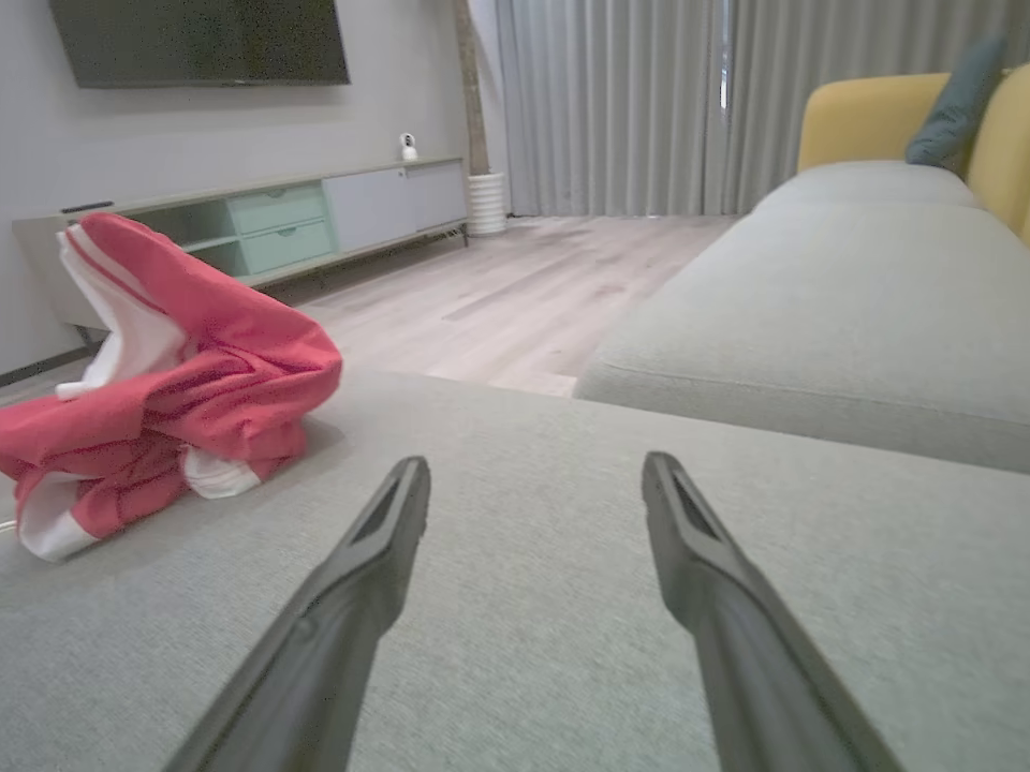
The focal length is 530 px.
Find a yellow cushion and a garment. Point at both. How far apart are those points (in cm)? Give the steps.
Yellow cushion: at (1029, 98), depth ≈ 121.8 cm
Garment: at (214, 366), depth ≈ 33.8 cm
Gap across the image ≈ 162.3 cm
Depth gap = 121.8 − 33.8 = 88.0 cm
Distance = √(gap across the image² + depth gap²) = √(162.3² + 88.0²) = 184.6 cm
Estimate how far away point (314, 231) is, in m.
2.31
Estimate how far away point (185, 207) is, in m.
1.93
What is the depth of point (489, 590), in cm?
24.8
